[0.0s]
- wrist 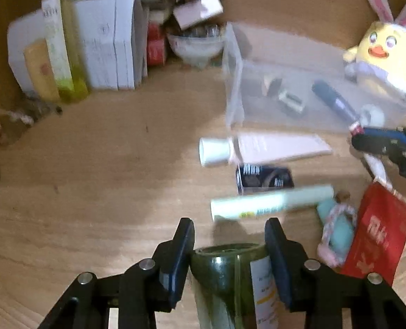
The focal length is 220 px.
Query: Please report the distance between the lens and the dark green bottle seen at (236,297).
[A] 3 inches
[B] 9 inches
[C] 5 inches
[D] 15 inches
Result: [A] 3 inches
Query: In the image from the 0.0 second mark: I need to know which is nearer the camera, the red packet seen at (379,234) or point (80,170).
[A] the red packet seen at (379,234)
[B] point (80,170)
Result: [A] the red packet seen at (379,234)
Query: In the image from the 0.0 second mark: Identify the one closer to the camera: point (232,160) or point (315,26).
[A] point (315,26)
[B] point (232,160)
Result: [B] point (232,160)
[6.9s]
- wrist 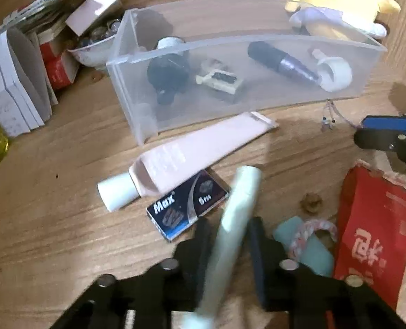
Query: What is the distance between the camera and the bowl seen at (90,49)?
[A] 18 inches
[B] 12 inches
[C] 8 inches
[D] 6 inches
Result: [C] 8 inches
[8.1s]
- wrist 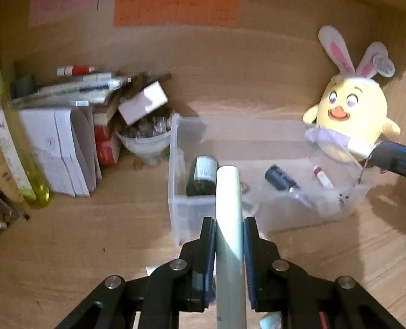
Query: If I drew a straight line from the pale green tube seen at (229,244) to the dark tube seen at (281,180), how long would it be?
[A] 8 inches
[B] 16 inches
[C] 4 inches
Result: [A] 8 inches
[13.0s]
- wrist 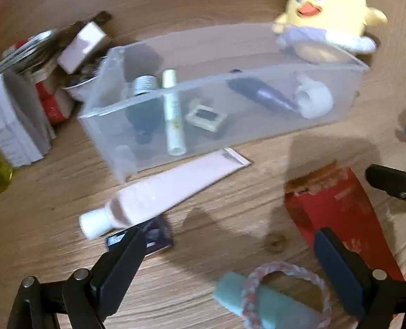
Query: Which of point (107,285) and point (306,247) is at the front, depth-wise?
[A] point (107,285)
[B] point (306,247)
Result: [A] point (107,285)
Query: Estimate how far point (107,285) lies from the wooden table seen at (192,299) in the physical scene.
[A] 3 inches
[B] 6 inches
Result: [A] 3 inches
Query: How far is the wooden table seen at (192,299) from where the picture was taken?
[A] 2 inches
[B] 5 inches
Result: [B] 5 inches
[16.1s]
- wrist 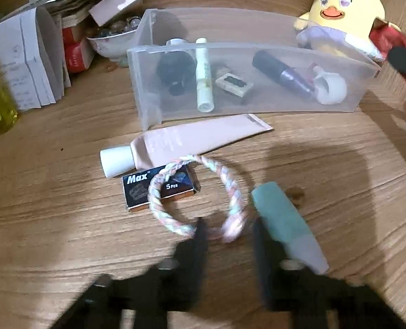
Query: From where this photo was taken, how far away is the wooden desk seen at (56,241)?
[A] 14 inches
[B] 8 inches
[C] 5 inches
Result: [C] 5 inches
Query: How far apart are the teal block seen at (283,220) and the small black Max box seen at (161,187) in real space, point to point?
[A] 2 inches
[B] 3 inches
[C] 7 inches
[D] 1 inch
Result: [B] 3 inches
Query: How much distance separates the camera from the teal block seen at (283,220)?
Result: 5 inches.
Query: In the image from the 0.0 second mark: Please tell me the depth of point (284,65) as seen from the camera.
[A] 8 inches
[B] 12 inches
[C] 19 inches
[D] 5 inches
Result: [B] 12 inches
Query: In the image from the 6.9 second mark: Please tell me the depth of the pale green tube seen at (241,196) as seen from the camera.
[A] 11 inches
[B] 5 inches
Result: [B] 5 inches
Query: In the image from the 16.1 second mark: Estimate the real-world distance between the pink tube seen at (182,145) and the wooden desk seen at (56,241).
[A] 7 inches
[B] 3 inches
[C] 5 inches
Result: [C] 5 inches
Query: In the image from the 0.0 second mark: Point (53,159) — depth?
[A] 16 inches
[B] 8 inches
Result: [B] 8 inches
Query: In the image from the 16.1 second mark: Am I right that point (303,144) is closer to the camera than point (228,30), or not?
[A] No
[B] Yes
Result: [B] Yes
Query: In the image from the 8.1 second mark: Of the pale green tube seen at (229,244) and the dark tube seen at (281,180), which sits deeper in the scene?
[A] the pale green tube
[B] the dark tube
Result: [B] the dark tube
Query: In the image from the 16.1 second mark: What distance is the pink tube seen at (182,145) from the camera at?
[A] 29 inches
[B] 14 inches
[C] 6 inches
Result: [C] 6 inches
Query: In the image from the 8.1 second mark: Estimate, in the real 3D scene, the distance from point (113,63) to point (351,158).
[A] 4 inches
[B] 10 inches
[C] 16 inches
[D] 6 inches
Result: [C] 16 inches
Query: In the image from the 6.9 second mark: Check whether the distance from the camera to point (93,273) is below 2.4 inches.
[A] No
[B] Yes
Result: [A] No
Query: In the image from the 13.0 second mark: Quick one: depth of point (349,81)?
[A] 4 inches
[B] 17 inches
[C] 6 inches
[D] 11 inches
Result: [C] 6 inches
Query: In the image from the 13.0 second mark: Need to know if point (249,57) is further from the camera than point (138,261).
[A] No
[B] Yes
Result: [B] Yes
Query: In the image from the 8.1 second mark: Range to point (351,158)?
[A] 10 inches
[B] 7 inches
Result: [A] 10 inches
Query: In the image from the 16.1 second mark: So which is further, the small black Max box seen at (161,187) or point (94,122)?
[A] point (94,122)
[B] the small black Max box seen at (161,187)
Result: [A] point (94,122)
